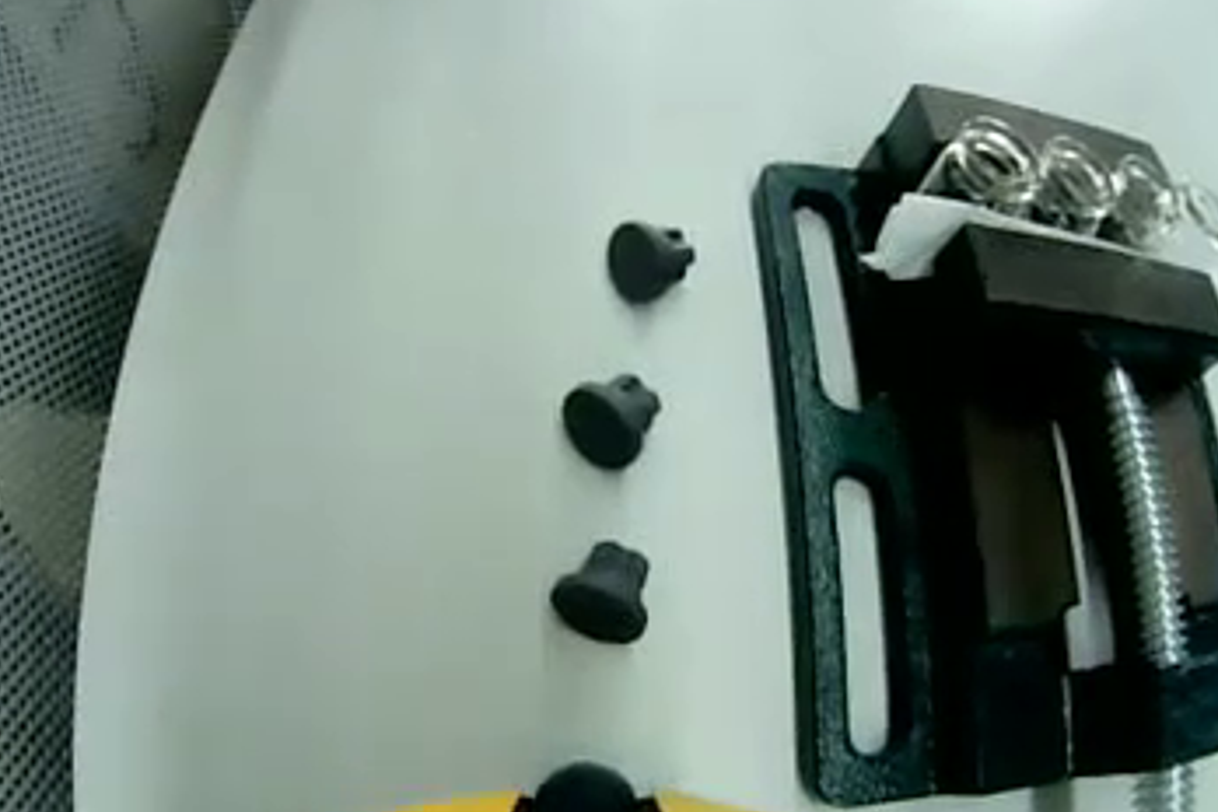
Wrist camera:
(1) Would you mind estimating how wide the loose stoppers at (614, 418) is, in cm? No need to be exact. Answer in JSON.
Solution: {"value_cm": 2}
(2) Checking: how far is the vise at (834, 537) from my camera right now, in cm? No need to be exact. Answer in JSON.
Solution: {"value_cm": 14}
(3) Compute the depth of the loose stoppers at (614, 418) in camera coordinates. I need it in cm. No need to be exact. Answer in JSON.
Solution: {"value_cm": 14}
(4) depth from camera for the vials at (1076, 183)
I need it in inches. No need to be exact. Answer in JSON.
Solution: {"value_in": 5}
